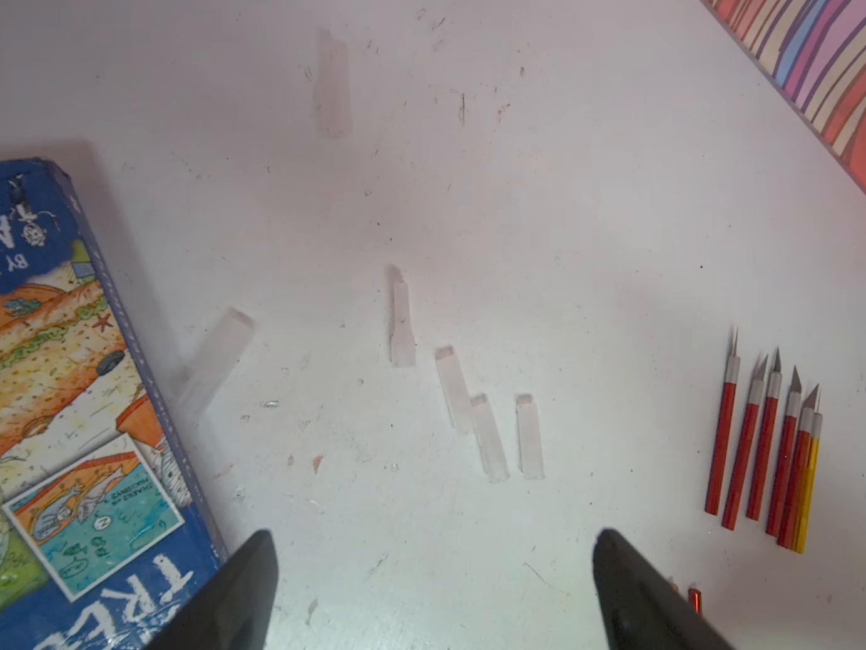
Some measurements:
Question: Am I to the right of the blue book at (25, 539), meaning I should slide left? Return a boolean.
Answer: true

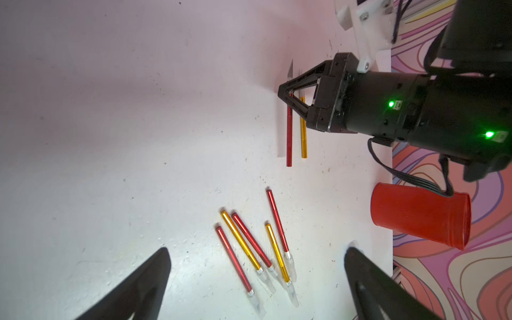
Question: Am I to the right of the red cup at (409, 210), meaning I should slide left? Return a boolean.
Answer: false

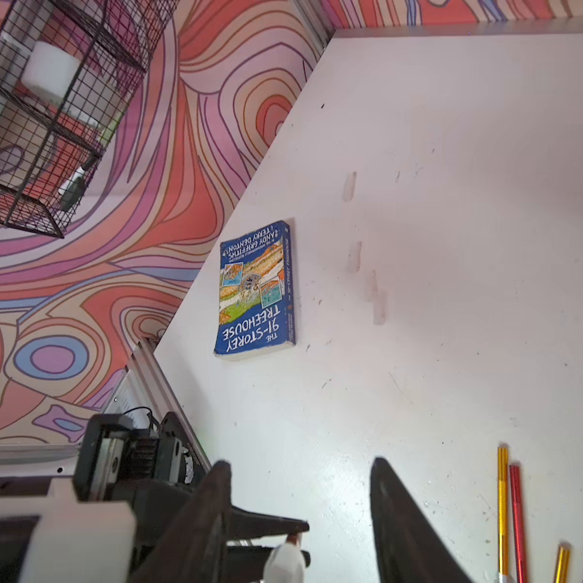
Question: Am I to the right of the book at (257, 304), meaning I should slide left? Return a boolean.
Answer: true

